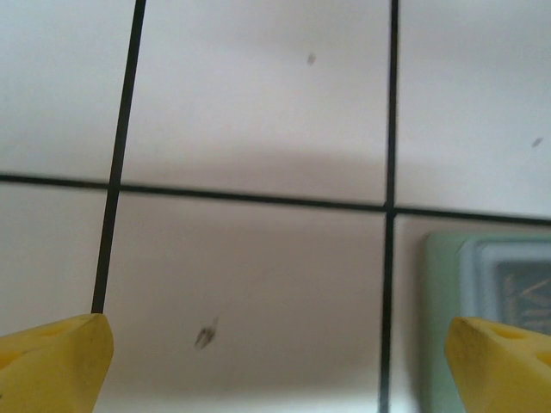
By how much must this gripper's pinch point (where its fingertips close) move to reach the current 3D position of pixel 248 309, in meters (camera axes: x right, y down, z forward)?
(-0.010, 0.001, 0.024)

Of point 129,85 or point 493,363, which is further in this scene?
point 129,85

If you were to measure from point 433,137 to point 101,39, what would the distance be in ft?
0.432

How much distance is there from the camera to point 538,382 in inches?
2.52

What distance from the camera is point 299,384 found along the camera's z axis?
11.5 centimetres

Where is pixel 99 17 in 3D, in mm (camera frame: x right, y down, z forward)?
(-67, -73, 129)

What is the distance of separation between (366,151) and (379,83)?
1.12 inches

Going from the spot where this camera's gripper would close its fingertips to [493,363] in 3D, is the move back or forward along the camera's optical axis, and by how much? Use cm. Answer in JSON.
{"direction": "back", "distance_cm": 1.8}

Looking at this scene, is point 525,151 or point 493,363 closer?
point 493,363

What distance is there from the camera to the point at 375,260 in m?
0.122

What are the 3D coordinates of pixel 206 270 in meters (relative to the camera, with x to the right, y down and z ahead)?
(-0.024, 0.022, 0.118)

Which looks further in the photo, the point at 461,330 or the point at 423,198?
the point at 423,198

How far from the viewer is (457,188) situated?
128 mm

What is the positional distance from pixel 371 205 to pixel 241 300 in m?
0.058

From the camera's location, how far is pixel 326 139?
0.417ft

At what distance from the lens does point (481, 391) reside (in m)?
0.080

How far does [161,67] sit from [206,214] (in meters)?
0.058

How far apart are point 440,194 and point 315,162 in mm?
48

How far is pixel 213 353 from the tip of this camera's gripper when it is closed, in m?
0.034

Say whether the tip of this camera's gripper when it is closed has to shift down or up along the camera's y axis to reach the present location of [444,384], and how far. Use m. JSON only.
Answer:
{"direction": "down", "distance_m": 0.027}

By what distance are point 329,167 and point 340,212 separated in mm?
17

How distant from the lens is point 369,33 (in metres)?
0.134

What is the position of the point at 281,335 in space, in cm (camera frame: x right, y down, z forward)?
(0.2, 4.4, 11.7)

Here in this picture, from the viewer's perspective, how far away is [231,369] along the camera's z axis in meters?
0.115

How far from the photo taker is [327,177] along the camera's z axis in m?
0.125
